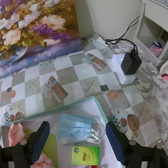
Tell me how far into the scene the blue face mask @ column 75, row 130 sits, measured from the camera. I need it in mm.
217

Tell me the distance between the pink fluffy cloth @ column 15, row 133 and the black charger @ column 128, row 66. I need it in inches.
14.3

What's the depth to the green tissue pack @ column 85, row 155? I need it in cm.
18.1

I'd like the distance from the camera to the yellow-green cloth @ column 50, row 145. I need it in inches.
8.3

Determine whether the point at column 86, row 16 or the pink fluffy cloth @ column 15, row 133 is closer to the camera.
pink fluffy cloth @ column 15, row 133

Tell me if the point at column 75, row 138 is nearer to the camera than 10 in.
yes

